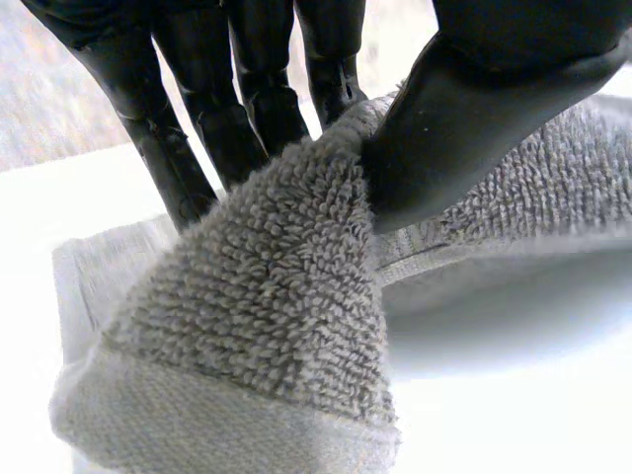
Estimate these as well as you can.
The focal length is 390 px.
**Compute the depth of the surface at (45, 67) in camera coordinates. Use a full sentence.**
In camera coordinates, the surface at (45, 67) has a depth of 49.8 cm.

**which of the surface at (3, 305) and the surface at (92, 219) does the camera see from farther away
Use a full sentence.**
As for the surface at (3, 305) and the surface at (92, 219), the farther away is the surface at (92, 219).

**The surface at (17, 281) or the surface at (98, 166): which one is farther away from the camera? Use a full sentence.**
Seen from the camera, of the surface at (17, 281) and the surface at (98, 166) the further one is the surface at (98, 166).

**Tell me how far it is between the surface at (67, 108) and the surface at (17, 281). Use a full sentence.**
The vector from the surface at (67, 108) to the surface at (17, 281) has a length of 34.8 cm.

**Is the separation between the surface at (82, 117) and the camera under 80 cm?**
yes

